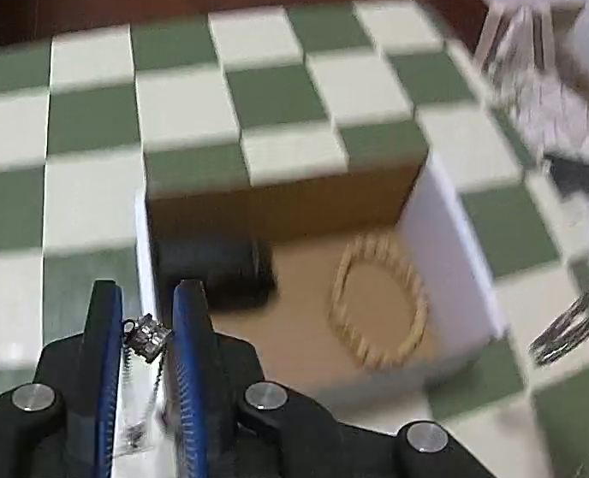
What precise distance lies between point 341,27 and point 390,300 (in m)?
0.279

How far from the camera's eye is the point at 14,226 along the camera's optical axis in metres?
0.332

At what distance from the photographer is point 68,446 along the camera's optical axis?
0.068m

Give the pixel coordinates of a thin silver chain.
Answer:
[148,337]

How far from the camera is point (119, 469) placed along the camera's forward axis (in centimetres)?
26.7

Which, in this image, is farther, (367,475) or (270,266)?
(270,266)

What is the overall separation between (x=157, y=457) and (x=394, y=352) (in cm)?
15.4

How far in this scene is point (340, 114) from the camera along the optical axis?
42.3 centimetres

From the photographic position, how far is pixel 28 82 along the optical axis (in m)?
0.402

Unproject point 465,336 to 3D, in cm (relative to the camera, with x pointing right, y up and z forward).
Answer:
(10.4, -5.9, 30.1)

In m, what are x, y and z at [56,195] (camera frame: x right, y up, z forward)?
(-0.170, 0.029, 0.349)

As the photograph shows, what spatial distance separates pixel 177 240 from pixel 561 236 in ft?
0.988

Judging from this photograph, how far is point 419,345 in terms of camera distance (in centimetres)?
33.1

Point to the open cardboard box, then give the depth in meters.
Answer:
[461,254], 0.296 meters

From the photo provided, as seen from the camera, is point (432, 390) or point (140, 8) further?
point (140, 8)

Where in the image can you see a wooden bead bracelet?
[377,298]

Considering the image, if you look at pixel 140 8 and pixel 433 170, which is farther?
pixel 140 8

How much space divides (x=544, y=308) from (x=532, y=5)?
642 mm

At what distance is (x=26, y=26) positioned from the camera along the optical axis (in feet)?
3.549

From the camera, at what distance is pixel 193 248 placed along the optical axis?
28.4 centimetres
